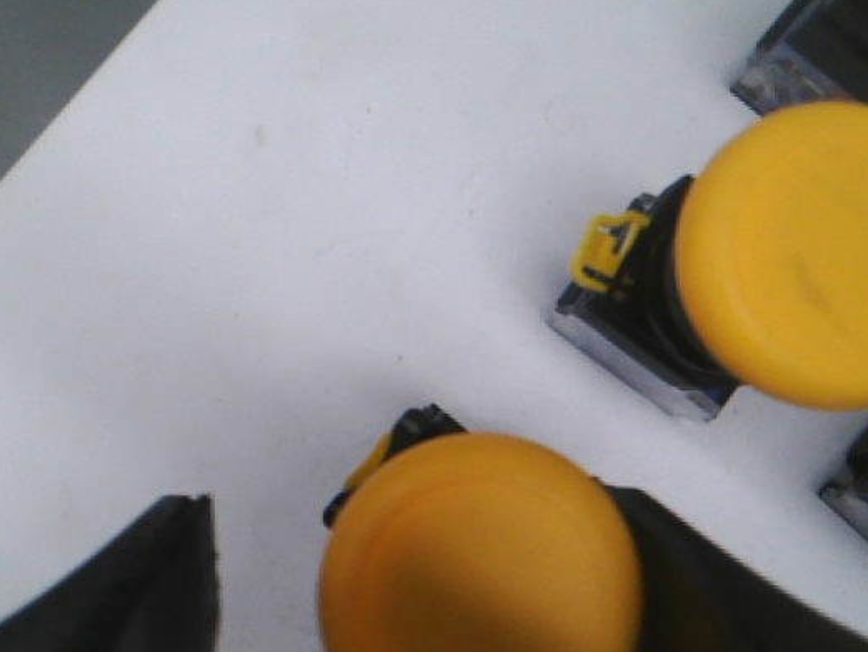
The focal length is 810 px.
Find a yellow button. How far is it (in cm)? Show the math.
Position in the image: (482, 584)
Edge pixels: (320, 598), (640, 598)
Span in the image = 640 − 320 = 320 px
Physical span ≈ 3.8 cm
Distance = focal length × physical span / span in the image = 810 × 3.8 / 320 = 9.6 cm
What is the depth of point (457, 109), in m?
0.177
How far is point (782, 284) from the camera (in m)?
0.100
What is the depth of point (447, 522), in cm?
9.7
